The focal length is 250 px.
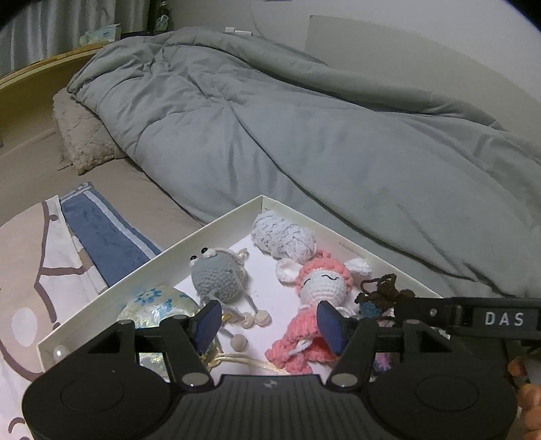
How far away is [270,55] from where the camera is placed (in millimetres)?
488

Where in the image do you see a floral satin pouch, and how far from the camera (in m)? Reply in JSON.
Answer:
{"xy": [159, 304], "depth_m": 0.213}

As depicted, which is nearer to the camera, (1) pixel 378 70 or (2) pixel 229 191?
(2) pixel 229 191

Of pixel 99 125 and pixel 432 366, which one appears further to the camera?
pixel 99 125

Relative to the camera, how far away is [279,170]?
12.91 inches

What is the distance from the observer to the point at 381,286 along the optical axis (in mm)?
222

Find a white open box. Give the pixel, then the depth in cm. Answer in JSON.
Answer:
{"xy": [216, 223], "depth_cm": 27.9}

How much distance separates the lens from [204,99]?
17.72 inches

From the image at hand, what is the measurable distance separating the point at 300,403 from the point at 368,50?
32.21 inches

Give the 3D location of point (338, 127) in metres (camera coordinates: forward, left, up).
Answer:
(0.311, -0.094, 0.165)

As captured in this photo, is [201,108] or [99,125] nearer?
[201,108]

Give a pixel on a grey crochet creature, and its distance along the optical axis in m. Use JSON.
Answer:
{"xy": [216, 276], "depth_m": 0.227}

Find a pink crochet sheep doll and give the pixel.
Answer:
[314,304]

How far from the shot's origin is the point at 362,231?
280mm

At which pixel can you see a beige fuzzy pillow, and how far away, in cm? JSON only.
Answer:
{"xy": [81, 135], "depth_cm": 45.8}

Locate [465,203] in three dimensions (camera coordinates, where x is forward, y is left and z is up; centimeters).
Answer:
(22.6, -22.8, 5.1)

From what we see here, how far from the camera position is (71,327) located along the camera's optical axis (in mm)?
168

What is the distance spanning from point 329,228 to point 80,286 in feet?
1.00

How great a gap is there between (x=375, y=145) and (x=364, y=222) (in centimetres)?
10.9

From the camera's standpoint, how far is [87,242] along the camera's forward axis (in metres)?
0.29

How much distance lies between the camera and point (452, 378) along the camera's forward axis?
49 millimetres

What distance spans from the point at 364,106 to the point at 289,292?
0.48m

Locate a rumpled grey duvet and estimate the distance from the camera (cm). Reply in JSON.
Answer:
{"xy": [304, 128], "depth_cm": 31.8}
